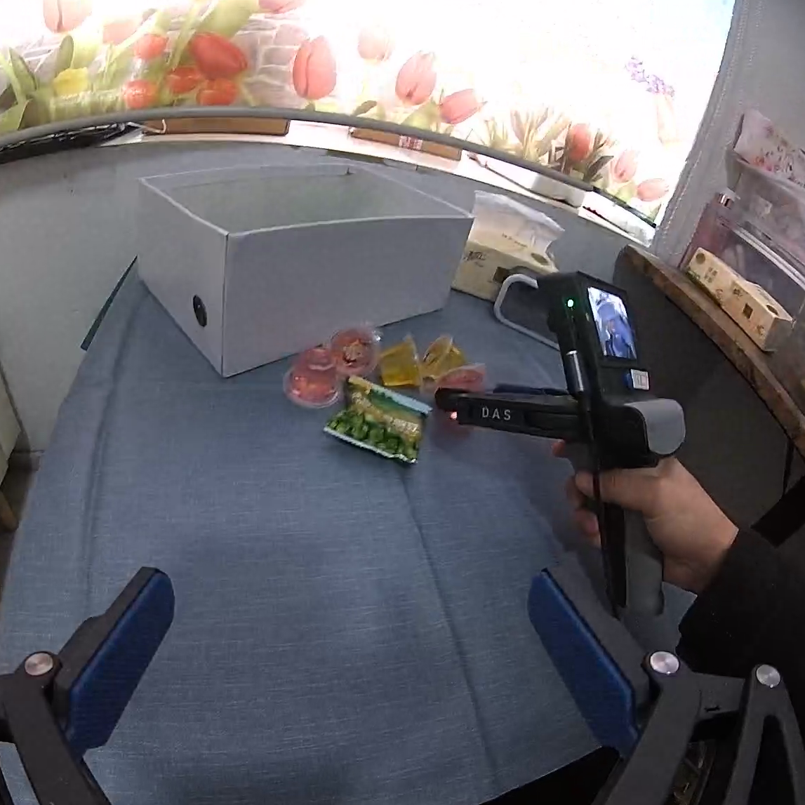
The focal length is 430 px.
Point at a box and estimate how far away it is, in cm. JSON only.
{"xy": [262, 259], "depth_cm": 27.3}
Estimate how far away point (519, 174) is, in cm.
65.6
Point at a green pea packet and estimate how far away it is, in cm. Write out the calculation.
Position in the image: (379, 420)
Edges: (346, 407), (421, 436)
Size in pixels = √((421 - 346)² + (436 - 407)²) = 80 px
Actual size ≈ 5.6 cm
Distance = focal length · actual size / size in pixels = 430 · 5.6 / 80 = 30.1 cm
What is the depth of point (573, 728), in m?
0.192
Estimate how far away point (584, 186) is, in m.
0.616
